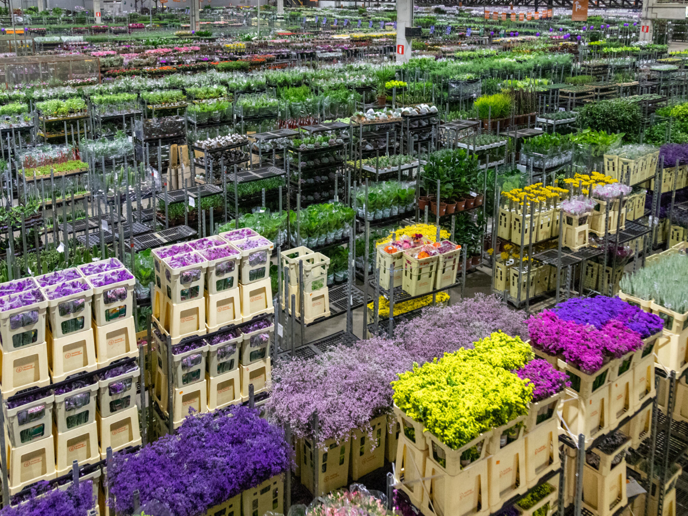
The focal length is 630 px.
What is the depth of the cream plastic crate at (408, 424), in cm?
329.5
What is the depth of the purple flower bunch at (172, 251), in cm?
485.9
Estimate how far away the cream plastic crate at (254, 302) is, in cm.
493.4
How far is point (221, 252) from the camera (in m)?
4.80
